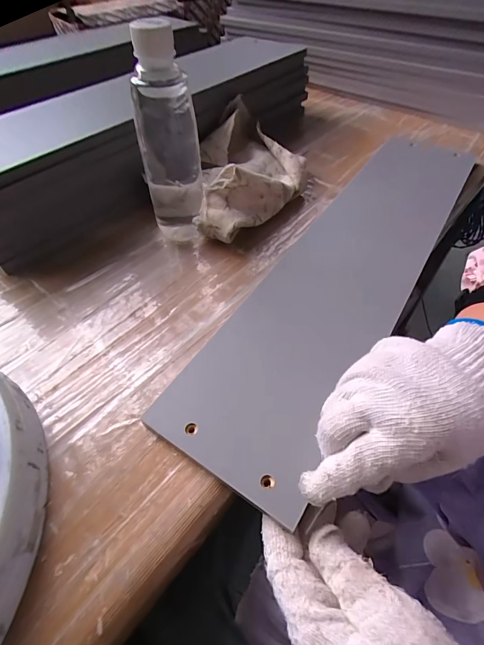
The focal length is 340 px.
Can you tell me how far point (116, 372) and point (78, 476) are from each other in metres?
0.08

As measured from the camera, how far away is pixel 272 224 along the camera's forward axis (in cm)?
41.5

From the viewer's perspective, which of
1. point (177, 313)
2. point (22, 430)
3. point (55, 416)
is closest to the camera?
point (22, 430)

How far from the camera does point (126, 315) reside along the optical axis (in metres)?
0.33

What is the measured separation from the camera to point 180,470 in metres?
0.23

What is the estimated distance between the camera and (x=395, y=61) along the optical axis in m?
0.62

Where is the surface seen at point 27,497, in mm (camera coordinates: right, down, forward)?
(-133, 108, 207)

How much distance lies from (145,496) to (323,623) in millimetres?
124

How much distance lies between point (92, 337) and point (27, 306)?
0.285 feet

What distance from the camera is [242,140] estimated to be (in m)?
0.54

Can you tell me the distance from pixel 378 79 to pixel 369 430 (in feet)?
2.42

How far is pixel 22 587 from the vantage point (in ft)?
0.63

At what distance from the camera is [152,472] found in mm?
234

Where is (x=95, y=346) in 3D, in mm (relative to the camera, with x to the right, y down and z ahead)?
(-132, 21, 303)

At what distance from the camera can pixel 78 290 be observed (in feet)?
1.14

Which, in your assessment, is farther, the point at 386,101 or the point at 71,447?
the point at 386,101

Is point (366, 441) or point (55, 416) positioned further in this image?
point (55, 416)

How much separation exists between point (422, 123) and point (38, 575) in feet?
2.63

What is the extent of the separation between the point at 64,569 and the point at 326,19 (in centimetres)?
89.1

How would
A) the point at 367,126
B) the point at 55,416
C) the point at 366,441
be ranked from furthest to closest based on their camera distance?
the point at 367,126 > the point at 55,416 > the point at 366,441

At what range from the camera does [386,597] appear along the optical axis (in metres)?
0.17

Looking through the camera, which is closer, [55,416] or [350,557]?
[350,557]

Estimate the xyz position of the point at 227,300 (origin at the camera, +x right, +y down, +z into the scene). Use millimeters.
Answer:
(-15, -22, 338)
